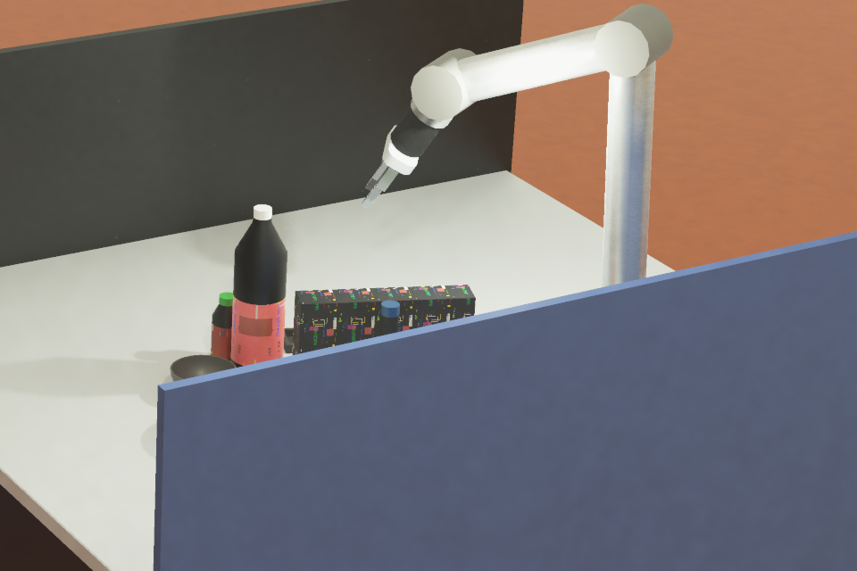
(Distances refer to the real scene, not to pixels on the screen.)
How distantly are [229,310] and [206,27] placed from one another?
664 mm

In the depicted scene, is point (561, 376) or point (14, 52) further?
point (14, 52)

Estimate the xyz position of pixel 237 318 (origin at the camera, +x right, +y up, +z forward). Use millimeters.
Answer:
(-317, -54, 5158)

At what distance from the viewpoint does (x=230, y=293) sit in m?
5.248

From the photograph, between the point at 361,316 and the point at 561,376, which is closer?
the point at 561,376

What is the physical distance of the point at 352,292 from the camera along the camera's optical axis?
5.117 meters

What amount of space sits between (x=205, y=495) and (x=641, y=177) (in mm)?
1087

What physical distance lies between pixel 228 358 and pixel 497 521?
702mm

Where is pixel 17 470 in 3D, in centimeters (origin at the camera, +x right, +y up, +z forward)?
(-64.7, -29.2, 487.7)

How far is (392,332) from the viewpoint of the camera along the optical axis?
4.984 metres

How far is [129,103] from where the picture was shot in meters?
5.620

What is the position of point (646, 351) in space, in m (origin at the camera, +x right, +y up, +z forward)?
(0.339, -0.102, 4.816)

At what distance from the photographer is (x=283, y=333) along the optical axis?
5191mm

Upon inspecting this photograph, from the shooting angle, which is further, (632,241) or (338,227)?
(338,227)

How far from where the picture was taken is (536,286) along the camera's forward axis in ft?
18.551

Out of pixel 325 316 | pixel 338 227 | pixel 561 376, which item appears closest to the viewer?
pixel 561 376

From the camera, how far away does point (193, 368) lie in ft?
17.056

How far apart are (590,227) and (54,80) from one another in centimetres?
109.0

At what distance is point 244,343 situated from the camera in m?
5.166

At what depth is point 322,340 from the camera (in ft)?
16.723

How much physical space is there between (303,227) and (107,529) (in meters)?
1.256

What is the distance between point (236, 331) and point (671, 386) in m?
0.768

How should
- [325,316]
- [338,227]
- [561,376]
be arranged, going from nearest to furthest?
1. [561,376]
2. [325,316]
3. [338,227]
